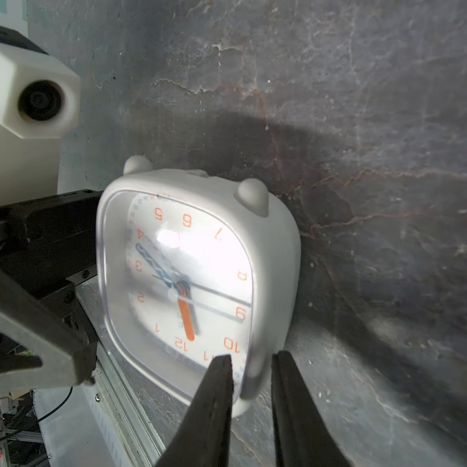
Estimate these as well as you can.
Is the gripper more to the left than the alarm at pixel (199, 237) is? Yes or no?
No
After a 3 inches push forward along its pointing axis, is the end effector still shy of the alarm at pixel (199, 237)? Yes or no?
No
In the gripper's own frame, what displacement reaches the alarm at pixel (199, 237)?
Left: 0.9 inches, up: 1.3 inches and forward: 1.4 inches
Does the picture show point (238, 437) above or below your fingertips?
Below
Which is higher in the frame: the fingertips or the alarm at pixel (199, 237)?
The alarm at pixel (199, 237)
